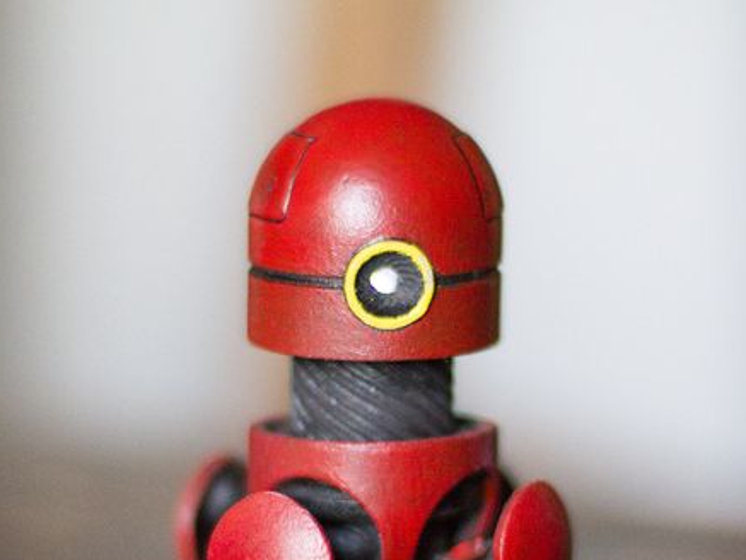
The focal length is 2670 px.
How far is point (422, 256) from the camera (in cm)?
25.1
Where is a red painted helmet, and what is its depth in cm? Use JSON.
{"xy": [376, 239], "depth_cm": 24.9}
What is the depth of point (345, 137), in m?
0.25
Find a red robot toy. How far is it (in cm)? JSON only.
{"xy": [371, 396], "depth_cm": 25.8}
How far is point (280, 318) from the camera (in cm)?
25.6
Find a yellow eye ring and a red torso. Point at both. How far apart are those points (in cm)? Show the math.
Yellow eye ring: at (371, 255), depth ≈ 25.0 cm
Red torso: at (378, 482), depth ≈ 25.5 cm
Difference across the image ≈ 2.1 cm
Depth difference = 25.5 − 25.0 = 0.5 cm
Straight-line distance = √(difference across the image² + depth difference²) = √(2.1² + 0.5²) = 2.2 cm
